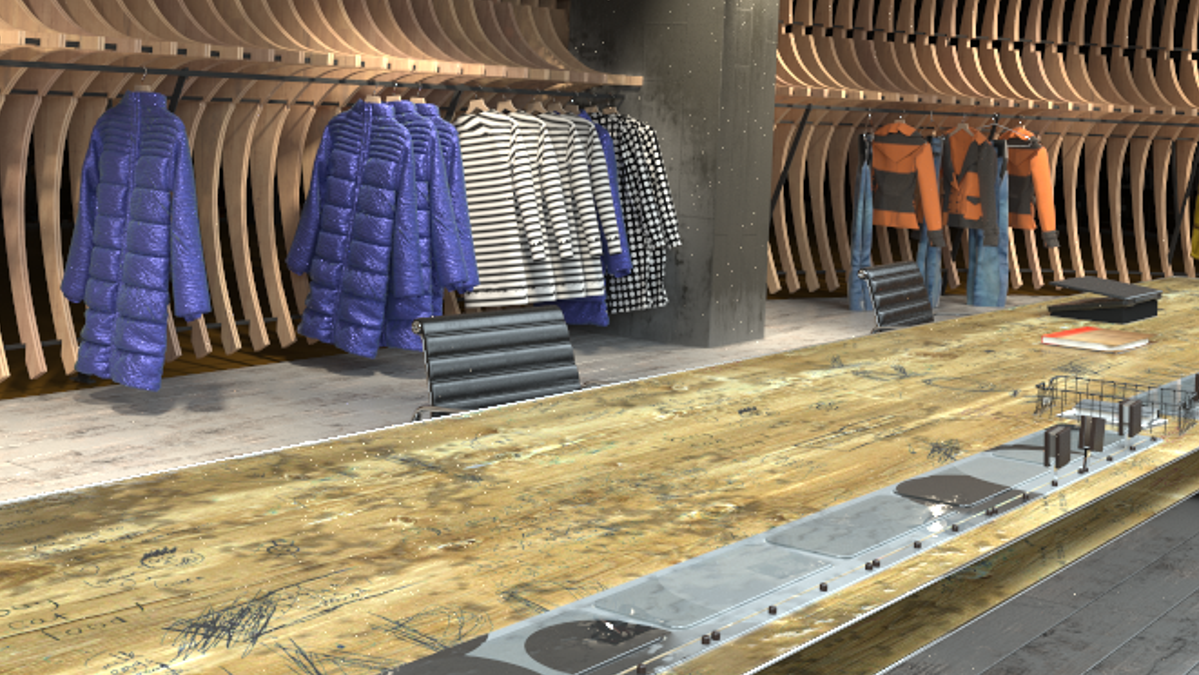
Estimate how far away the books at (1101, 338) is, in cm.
457.8
